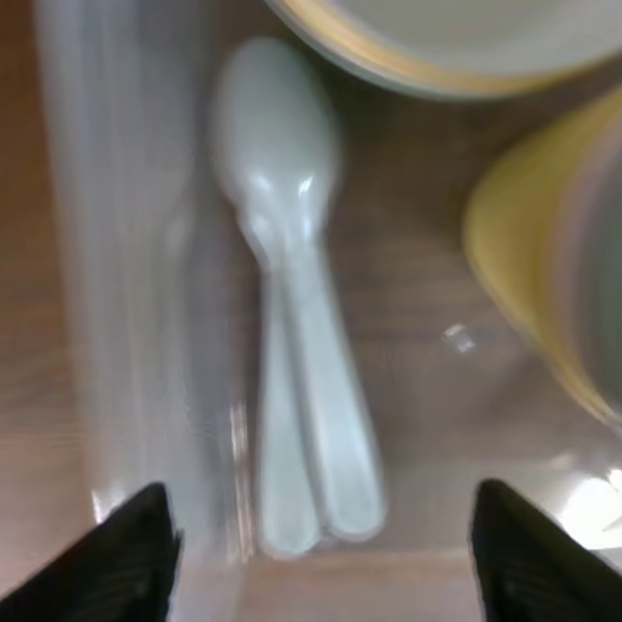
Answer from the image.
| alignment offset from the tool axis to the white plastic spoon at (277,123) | 1.7 centimetres to the left / 4.8 centimetres up |
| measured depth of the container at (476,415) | 20.4 centimetres |
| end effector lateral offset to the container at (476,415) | 5.3 centimetres to the right |
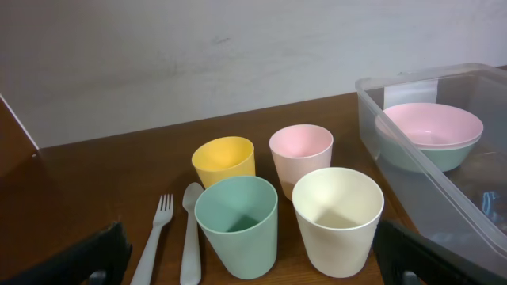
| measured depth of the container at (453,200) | 19.1 centimetres |
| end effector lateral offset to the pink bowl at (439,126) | 26.9 centimetres to the right |
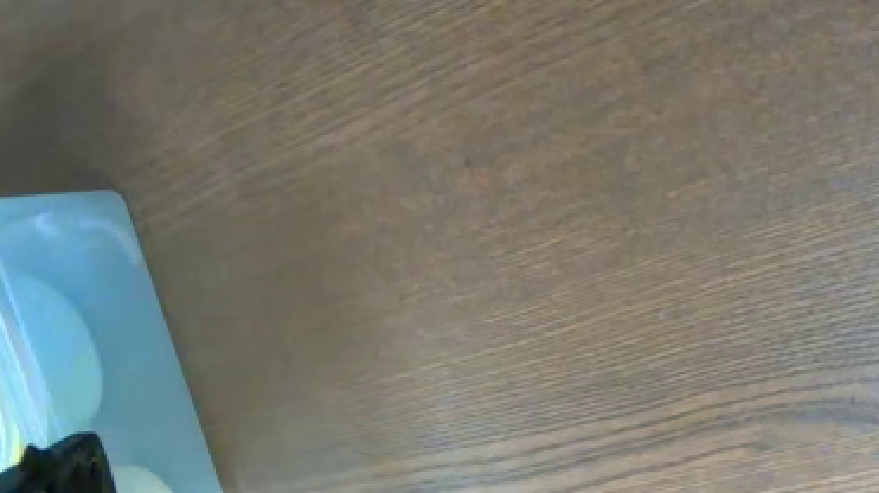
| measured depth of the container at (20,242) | 32.0 centimetres |
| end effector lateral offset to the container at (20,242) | 19.6 centimetres to the left |
